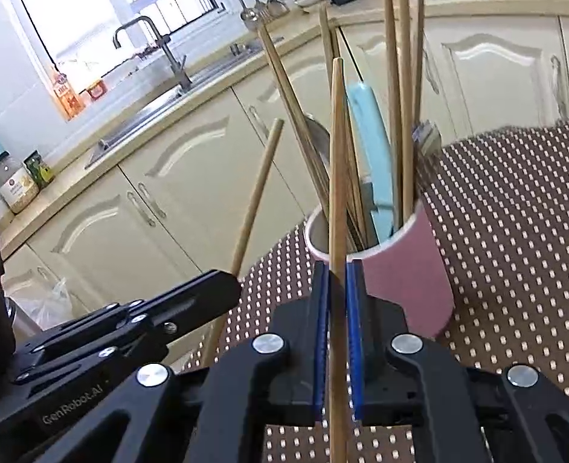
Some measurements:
Depth to point column 115, row 251, please. Report lengths in metres.
1.158 metres.

Depth to point column 260, row 372, please. Report lengths in metres.
0.076 metres.

Depth to point column 66, row 210, please. Report lengths in metres.
1.046 metres.

Depth to point column 426, row 116, please. Report lengths in metres.
1.058 metres.

Depth to point column 162, row 92, please. Report lengths in metres.
1.512 metres.

Depth to point column 131, row 262, please. Report lengths in metres.
1.194 metres.

